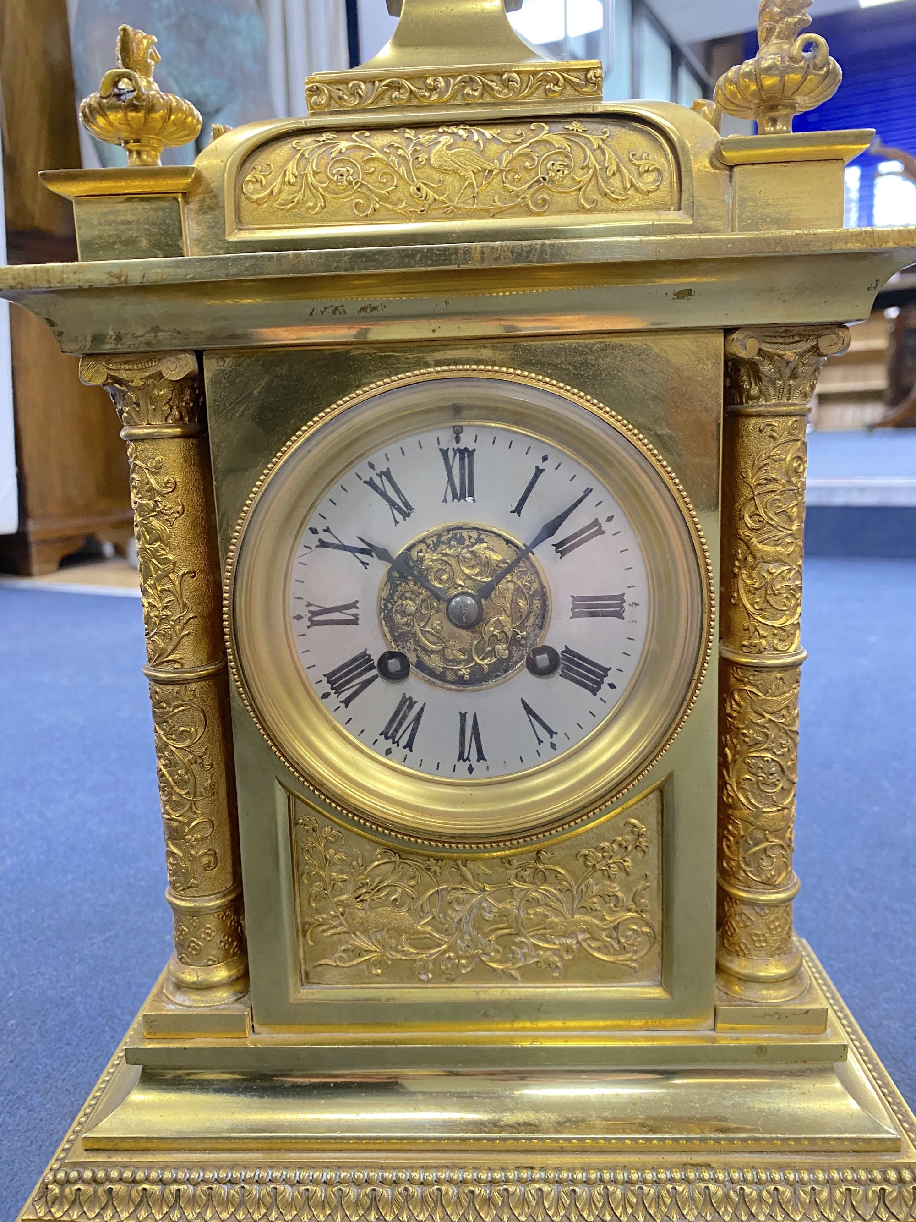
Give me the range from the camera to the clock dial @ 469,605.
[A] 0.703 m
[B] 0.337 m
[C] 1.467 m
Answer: B
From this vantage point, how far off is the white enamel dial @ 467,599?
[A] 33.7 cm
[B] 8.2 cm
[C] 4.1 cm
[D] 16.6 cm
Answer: A
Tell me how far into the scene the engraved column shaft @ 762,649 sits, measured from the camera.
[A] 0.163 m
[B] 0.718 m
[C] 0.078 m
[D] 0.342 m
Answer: D
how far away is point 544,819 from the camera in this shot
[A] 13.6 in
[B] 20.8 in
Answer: A
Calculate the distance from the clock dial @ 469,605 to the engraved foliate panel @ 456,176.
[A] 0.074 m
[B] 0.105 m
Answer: B
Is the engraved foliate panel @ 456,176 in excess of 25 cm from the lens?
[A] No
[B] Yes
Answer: B
